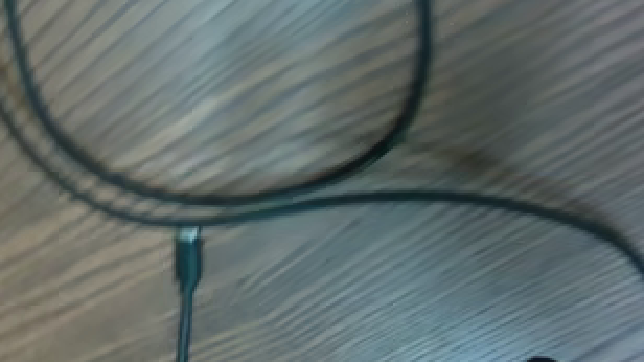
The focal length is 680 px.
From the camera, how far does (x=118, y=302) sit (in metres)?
0.304

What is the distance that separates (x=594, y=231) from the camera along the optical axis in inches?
11.12

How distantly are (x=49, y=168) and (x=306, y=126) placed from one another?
0.382 feet

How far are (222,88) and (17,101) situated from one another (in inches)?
3.68

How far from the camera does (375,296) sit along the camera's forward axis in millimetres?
295

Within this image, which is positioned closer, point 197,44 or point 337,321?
point 197,44

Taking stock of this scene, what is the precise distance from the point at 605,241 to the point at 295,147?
0.399 feet

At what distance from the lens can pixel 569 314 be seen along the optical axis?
0.959ft

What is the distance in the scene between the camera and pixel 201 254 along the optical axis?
0.966 feet

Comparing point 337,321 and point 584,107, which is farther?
point 337,321

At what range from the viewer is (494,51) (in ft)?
0.876

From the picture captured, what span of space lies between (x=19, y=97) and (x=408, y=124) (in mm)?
166

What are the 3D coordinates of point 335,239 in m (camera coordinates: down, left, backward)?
(0.024, -0.004, -0.290)

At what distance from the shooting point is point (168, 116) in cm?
28.0

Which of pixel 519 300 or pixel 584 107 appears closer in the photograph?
pixel 584 107

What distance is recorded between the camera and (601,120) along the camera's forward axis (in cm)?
27.2

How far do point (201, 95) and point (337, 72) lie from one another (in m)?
0.056

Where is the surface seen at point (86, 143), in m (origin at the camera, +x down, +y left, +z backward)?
(-0.016, 0.103, -0.284)

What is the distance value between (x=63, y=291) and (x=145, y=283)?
0.135ft

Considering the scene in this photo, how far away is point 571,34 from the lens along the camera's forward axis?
26.4cm

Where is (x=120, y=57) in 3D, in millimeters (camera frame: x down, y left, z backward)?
(-52, 85, -274)
